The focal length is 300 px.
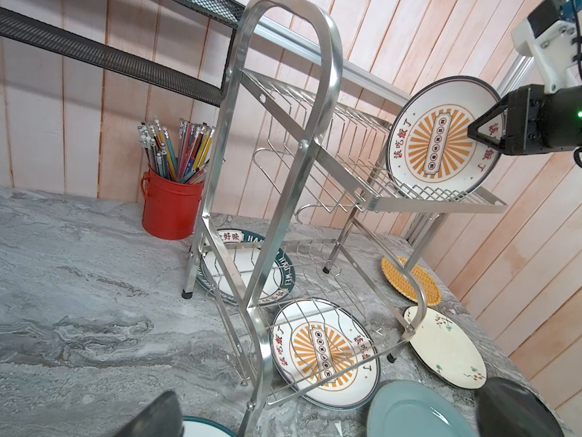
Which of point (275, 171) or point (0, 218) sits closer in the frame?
point (0, 218)

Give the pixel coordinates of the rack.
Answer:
(280, 73)

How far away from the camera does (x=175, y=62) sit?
574 mm

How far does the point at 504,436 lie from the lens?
0.069m

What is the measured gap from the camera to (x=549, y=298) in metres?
0.664

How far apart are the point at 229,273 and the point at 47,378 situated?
0.220 meters

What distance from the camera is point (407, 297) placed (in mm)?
693

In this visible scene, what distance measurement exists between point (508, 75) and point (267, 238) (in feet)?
2.960

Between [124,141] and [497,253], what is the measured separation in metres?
0.946

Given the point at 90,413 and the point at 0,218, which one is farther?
the point at 0,218

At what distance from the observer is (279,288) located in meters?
0.574

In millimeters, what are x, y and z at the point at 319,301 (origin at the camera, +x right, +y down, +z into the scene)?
(56, 152, 571)

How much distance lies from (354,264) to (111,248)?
437 millimetres

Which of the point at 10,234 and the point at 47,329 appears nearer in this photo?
the point at 47,329

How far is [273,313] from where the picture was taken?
1.752 ft

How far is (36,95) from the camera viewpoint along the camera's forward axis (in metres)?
0.540

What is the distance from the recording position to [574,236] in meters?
0.639

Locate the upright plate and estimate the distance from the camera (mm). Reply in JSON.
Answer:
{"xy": [431, 143], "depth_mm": 453}

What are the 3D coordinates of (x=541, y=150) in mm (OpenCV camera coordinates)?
(280, -72, 304)
